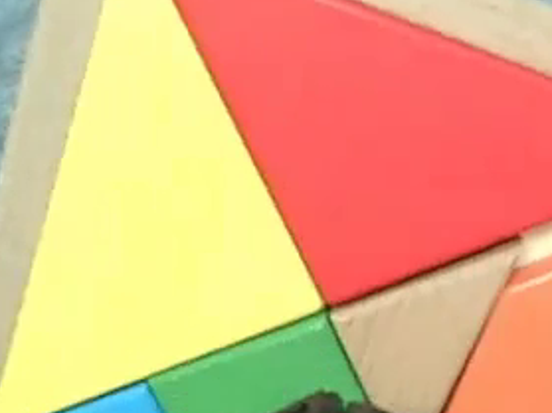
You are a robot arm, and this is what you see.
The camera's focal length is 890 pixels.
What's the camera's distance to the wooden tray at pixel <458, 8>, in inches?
~5.3 inches
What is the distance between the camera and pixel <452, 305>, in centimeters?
~14.9 centimeters
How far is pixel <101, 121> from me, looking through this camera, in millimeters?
~151 millimeters
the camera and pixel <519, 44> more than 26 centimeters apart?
no
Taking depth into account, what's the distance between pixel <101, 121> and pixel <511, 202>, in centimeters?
~6.7 centimeters
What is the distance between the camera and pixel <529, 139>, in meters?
~0.137 meters
